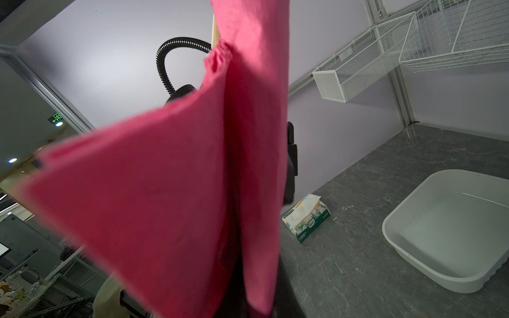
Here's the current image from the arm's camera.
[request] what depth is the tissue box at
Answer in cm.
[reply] It's 58.7 cm away.
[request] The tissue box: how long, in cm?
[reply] Maybe 13.8 cm.
